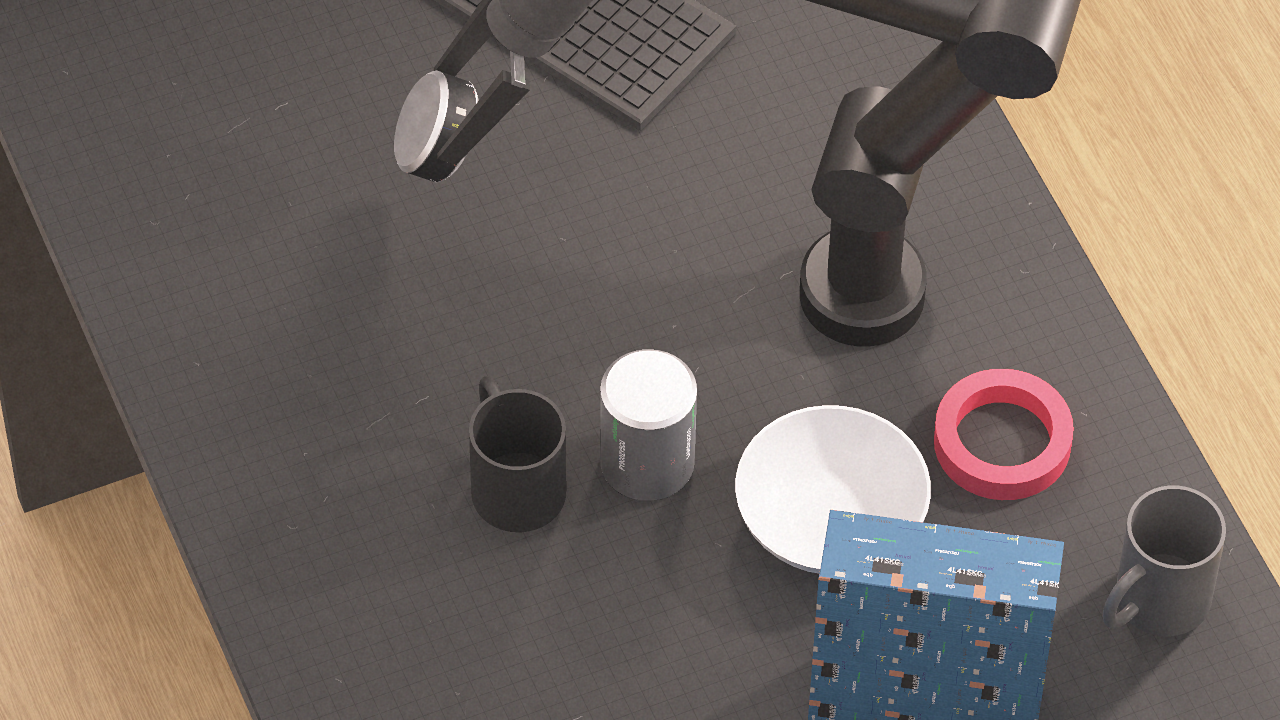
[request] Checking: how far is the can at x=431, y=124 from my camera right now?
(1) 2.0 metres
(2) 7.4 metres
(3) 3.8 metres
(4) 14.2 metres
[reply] 3
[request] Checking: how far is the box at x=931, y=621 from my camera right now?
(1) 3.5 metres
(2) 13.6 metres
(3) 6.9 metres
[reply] 1
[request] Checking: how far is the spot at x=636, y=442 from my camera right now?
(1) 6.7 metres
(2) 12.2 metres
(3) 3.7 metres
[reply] 3
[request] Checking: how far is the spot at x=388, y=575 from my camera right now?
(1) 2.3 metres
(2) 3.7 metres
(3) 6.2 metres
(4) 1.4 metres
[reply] 2
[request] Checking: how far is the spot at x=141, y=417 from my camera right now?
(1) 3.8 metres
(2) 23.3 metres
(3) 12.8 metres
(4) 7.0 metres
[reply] 1
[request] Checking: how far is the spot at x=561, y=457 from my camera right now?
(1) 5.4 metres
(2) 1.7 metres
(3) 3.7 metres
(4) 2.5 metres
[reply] 3
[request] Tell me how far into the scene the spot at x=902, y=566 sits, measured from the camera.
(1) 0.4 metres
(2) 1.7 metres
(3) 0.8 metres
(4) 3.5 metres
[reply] 4
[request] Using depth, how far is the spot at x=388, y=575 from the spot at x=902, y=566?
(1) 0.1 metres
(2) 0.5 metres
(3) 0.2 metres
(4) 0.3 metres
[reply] 2
